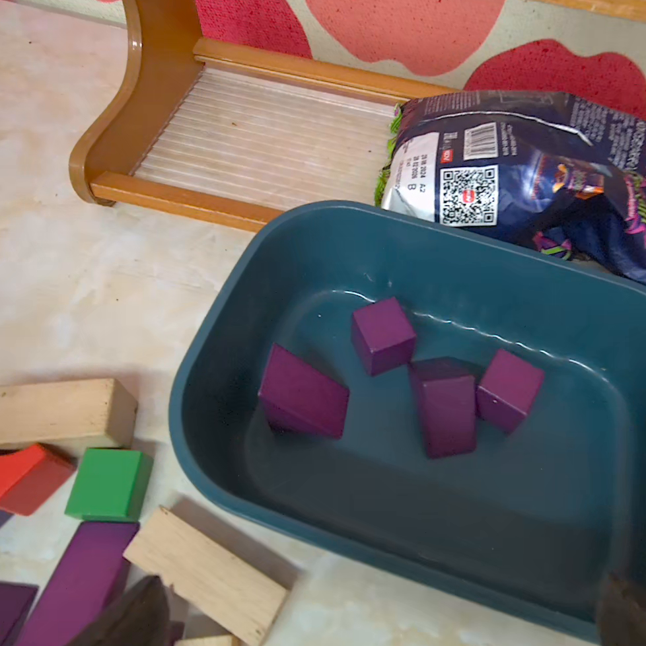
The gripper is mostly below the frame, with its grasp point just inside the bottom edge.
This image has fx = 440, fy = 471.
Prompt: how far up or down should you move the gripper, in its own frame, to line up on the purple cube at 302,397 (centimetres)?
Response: The gripper should go 4.0 centimetres down.

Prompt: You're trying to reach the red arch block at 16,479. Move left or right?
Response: The answer is left.

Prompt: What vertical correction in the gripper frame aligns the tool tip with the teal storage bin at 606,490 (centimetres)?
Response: Go 9.0 centimetres down.

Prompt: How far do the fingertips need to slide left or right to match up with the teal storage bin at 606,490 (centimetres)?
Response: Looks like 12.6 centimetres right.

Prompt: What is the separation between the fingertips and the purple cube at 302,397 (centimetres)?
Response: approx 15.0 centimetres

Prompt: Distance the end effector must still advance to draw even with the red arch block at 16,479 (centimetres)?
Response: Approximately 9.4 centimetres.

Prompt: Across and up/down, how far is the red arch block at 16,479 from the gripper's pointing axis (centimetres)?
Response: It's 16.9 centimetres left and 5.5 centimetres down.

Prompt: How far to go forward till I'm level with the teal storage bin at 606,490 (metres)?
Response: 0.127 metres along the approach axis.

